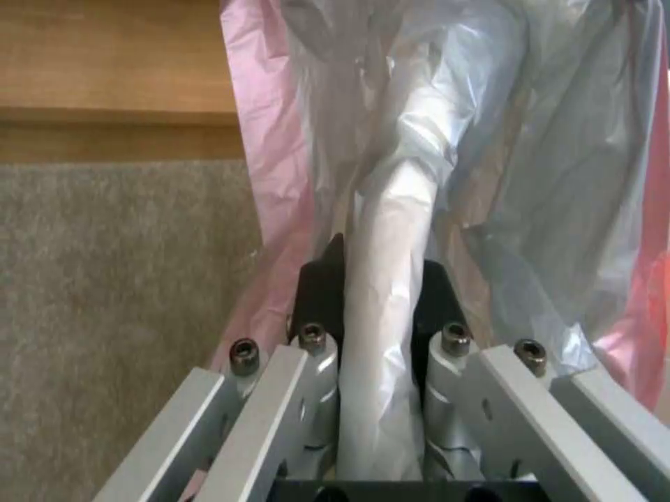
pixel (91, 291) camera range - 28 cm
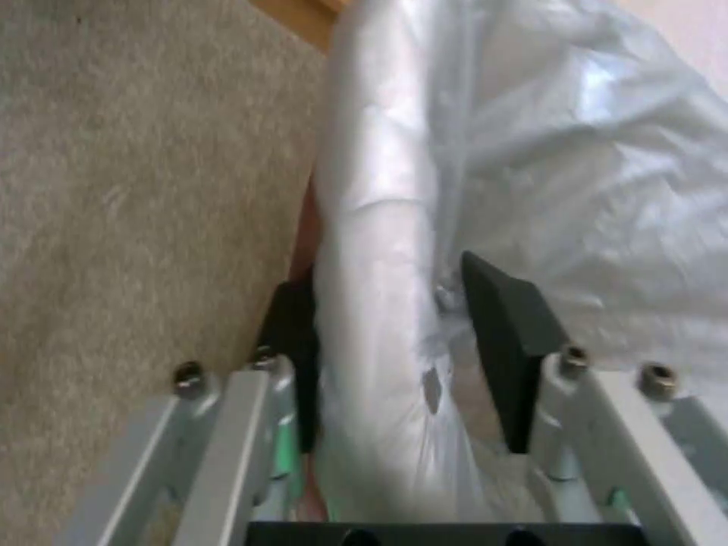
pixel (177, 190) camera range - 33 cm
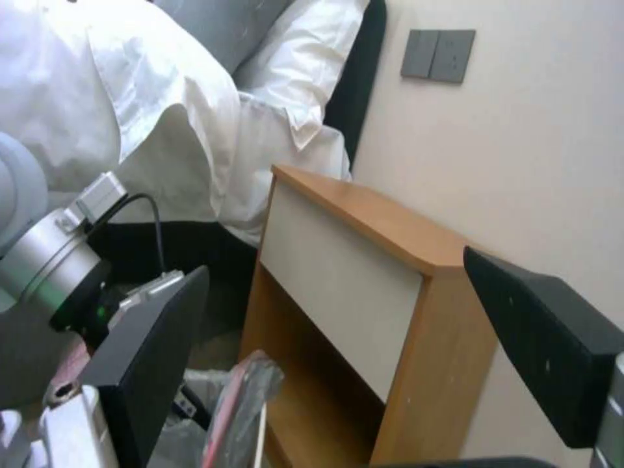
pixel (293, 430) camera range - 64 cm
